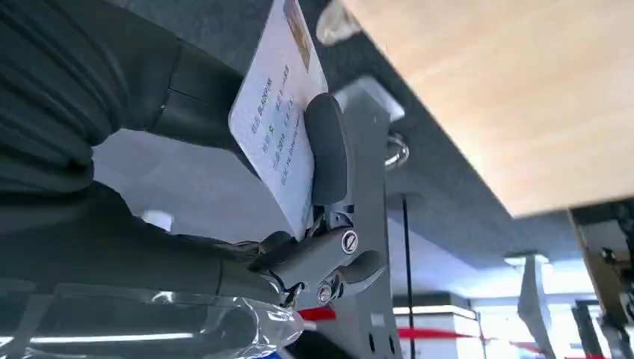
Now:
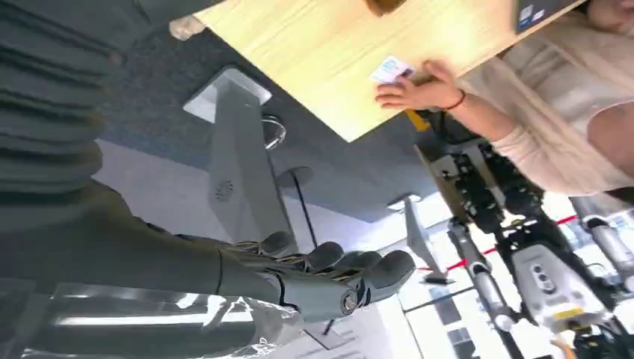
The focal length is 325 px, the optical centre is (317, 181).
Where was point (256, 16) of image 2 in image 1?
[444, 50]
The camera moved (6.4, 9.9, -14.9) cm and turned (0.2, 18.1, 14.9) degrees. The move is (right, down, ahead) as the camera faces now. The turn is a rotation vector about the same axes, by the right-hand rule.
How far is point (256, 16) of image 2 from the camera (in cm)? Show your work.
Same point in image 1: (444, 50)
Lens distortion: small
Without the rotation = (444, 50) rotated by (-0.2, -18.1, -14.9) degrees = (302, 44)
Parallax in x = 302 - 256 = 46 px
Pixels from centre = 302 - 317 = -15 px
Depth = (focal length × move right - pixels from centre × move ahead) / parallax = (325 × 6.4 - (-15) × (-14.9)) / 46 = (2080 - 223.5) / 46 = 1856.5 / 46 = 40.4 cm
